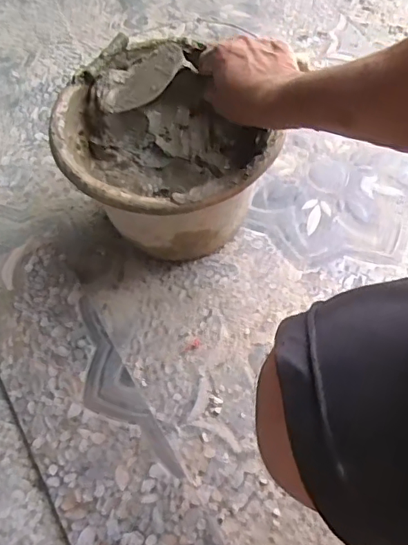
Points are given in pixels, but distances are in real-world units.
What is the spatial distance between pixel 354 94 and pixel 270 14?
2.355 feet

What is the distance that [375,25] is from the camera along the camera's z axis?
1007 mm

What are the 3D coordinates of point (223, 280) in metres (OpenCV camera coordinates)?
(0.026, 0.011, 0.737)

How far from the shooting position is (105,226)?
2.549 feet

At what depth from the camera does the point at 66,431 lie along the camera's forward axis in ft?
2.067

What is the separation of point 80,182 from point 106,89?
15.5cm

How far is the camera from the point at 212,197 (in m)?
0.575

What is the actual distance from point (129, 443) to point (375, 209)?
19.26 inches

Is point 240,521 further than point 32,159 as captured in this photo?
No

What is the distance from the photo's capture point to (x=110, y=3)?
1.059 metres

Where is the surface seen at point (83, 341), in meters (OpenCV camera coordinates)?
(-0.150, 0.085, 0.685)

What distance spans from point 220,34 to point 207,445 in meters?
0.755

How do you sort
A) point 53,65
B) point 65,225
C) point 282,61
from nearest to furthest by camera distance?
1. point 282,61
2. point 65,225
3. point 53,65

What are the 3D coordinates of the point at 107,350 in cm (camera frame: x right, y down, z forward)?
(-11.8, 9.5, 67.5)

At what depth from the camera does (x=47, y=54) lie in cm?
98.2

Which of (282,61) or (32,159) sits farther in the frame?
(32,159)

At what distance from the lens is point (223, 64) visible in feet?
1.807

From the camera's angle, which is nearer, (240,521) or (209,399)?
(240,521)

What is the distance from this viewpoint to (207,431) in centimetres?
63.6

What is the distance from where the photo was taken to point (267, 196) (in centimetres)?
80.2

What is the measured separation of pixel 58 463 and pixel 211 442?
169 mm

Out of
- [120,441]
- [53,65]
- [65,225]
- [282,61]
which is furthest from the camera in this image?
[53,65]

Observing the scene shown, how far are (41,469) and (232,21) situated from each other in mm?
850
